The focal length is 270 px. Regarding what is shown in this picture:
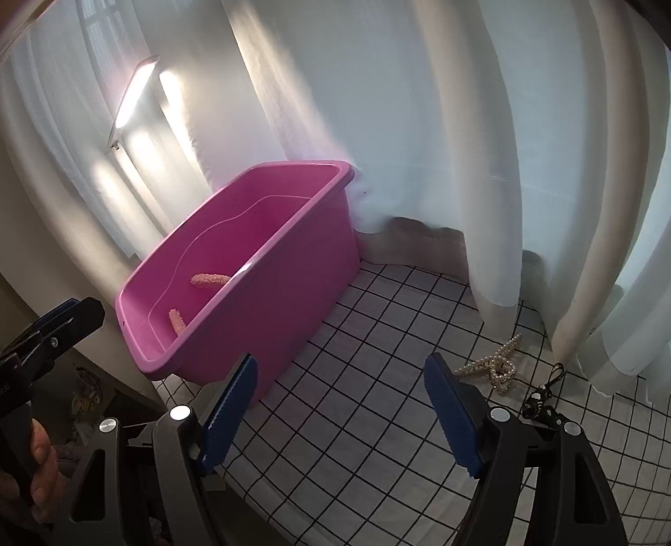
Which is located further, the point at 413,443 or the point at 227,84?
the point at 227,84

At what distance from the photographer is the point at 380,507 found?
0.22 m

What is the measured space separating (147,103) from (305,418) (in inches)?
29.10

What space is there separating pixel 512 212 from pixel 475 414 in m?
0.19

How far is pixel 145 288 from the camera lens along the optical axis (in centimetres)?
37.1

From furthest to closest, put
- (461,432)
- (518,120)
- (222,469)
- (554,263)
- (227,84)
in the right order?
1. (227,84)
2. (222,469)
3. (554,263)
4. (518,120)
5. (461,432)

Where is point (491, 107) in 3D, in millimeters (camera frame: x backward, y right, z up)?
(-142, 107, 118)

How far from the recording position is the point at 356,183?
14.56 inches

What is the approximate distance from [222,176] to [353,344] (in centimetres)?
36.6

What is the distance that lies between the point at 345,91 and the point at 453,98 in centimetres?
16.0

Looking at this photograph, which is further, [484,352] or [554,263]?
[484,352]

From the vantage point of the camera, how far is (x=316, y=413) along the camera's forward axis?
1.057ft

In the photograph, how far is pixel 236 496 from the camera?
0.26 metres

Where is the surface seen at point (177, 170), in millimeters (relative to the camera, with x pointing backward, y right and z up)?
(-589, -407, 272)

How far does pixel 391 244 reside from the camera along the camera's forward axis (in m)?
0.44

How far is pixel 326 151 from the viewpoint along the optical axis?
365mm

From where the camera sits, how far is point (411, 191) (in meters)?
0.36

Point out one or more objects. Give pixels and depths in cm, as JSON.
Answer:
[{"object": "pearl hair clip", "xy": [495, 365], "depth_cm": 26.6}, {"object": "checked cloth", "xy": [384, 345], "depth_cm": 36.3}, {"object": "small black keychain charm", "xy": [540, 404], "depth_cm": 21.1}, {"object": "curtain", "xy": [495, 167], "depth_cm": 17.4}, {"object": "pink tub", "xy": [268, 274], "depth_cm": 28.8}]
